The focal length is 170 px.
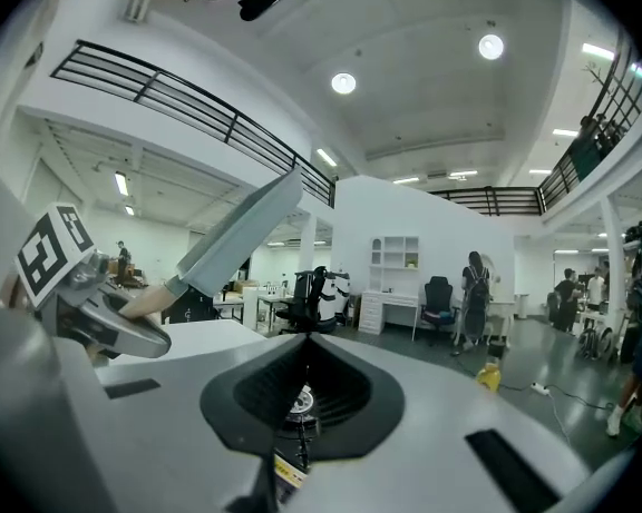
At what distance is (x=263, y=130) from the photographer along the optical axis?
2816mm

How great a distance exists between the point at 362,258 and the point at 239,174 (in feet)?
9.656

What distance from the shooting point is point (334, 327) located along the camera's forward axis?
299.9 cm

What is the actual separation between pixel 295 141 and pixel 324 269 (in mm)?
3421

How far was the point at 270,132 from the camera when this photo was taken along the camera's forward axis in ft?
9.800

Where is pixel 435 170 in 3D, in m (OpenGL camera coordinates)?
(5.019, 3.699, -6.068)

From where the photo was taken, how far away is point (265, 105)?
117.01 inches

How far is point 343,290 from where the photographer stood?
343.1 cm

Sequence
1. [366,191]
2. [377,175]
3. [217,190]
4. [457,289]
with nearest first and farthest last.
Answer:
1. [457,289]
2. [217,190]
3. [366,191]
4. [377,175]

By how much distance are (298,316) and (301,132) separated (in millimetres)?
4461

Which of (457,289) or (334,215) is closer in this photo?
(457,289)

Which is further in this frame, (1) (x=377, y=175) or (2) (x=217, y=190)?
(1) (x=377, y=175)

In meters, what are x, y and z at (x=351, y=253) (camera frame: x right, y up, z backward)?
(0.698, 0.075, -3.785)

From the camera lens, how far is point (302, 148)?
386.5 cm

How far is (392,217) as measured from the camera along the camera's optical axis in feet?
11.160

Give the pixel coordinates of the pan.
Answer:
(240, 238)

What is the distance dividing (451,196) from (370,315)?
13.880ft

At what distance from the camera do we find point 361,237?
3710 mm
